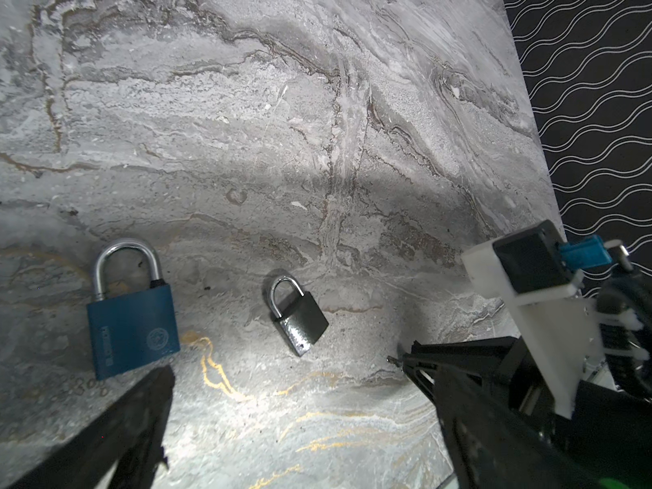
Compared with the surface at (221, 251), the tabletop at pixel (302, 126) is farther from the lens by 5.4 cm.
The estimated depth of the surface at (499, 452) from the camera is 7.3 cm.
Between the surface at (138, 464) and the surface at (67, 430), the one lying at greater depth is the surface at (67, 430).
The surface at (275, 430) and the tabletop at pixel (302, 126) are 21.3 cm apart.
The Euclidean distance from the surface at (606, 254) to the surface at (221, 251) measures 21.1 cm.
